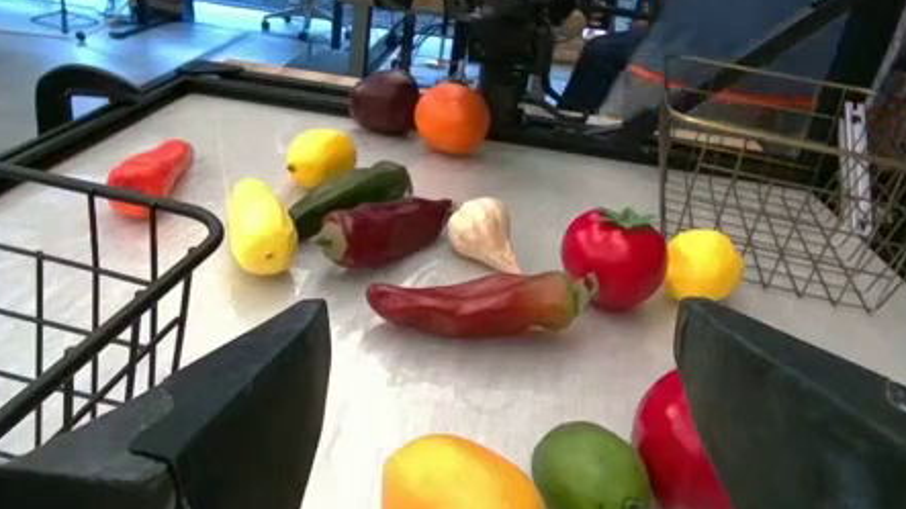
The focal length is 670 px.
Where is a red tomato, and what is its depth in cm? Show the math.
Location: (614, 248)
Edges: (563, 259), (665, 259)
Size in the image = 665 − 563 = 102 px
Physical size ≈ 6.6 cm
Distance from the camera = focal length × physical size ÷ size in the image = 670 × 6.6 ÷ 102 = 43.4 cm
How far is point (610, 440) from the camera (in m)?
0.282
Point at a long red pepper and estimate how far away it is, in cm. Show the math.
Location: (497, 305)
Edges: (373, 310), (586, 302)
Size in the image = √((586 − 373)² + (310 − 302)²) = 213 px
Physical size ≈ 12.9 cm
Distance from the camera = focal length × physical size ÷ size in the image = 670 × 12.9 ÷ 213 = 40.6 cm
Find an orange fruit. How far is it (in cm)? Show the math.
Location: (450, 117)
Edges: (416, 118), (489, 118)
Size in the image = 489 − 416 = 73 px
Physical size ≈ 7.4 cm
Distance from the camera = focal length × physical size ÷ size in the image = 670 × 7.4 ÷ 73 = 67.9 cm
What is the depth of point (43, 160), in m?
0.539
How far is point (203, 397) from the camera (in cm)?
7.1
